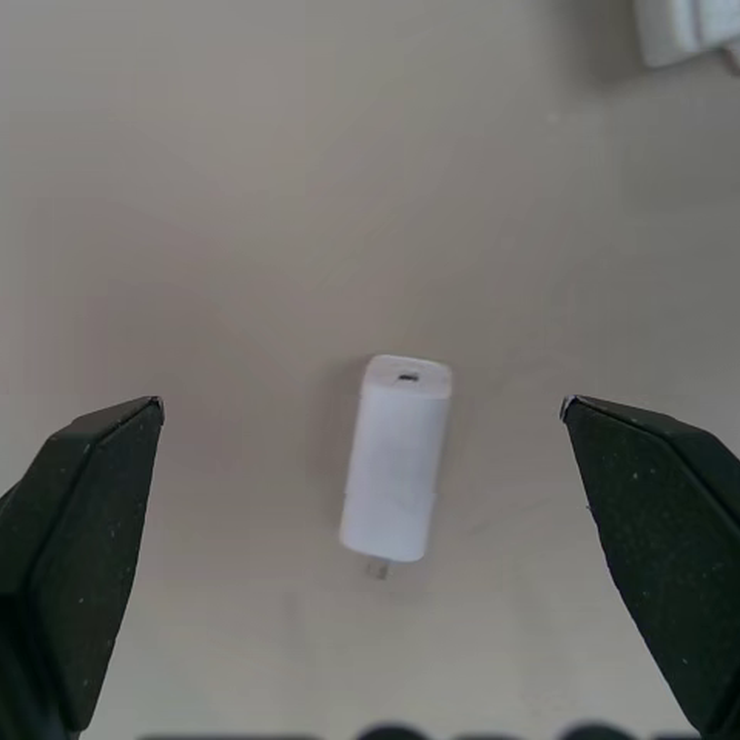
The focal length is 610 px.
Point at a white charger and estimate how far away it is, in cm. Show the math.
Location: (396, 460)
Edge pixels: (378, 559), (411, 358)
Size in the image = √((411 - 378)² + (559 - 358)²) = 204 px
True size ≈ 5.0 cm
Depth = focal length × true size / size in the image = 610 × 5.0 / 204 = 15.0 cm
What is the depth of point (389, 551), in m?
0.143
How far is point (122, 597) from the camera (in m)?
0.081
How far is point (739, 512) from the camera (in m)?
0.064
